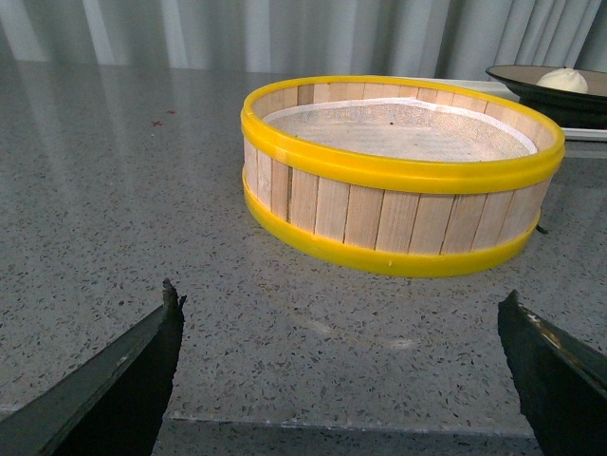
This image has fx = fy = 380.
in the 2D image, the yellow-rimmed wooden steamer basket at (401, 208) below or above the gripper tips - Above.
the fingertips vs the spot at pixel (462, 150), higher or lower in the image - Lower.
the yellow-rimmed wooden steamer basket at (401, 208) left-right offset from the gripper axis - 4.1cm right.
